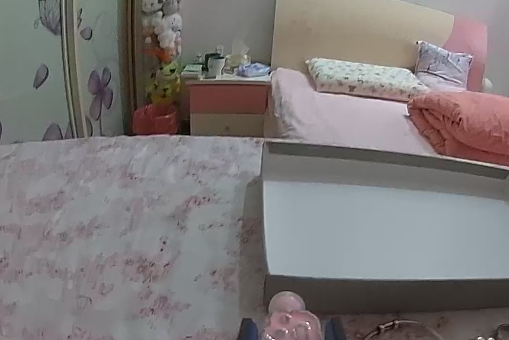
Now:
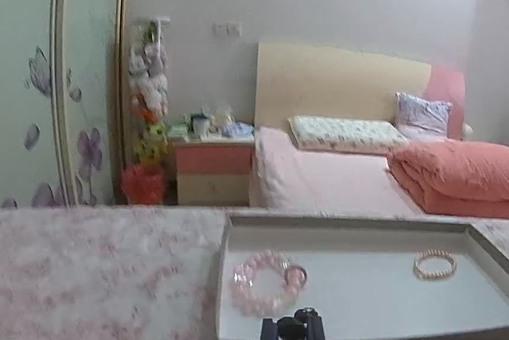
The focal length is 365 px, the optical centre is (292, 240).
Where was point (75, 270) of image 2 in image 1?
[93, 201]
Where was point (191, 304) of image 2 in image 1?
[227, 235]
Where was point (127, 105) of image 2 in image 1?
[139, 46]
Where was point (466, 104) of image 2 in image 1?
[487, 58]
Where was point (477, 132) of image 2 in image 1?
[497, 87]
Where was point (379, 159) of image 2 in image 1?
[399, 105]
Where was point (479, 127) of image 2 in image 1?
[499, 82]
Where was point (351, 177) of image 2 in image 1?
[370, 121]
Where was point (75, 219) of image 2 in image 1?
[91, 149]
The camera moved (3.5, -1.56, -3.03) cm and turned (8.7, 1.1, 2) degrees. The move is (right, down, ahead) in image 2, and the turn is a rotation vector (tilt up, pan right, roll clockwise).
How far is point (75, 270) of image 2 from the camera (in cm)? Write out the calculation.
Match in image 1: (93, 201)
Lens distortion: too large to triangulate
Estimated depth: about 35.1 cm
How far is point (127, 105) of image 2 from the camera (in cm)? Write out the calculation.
Match in image 1: (139, 46)
Lens distortion: too large to triangulate
Estimated depth: about 201.7 cm
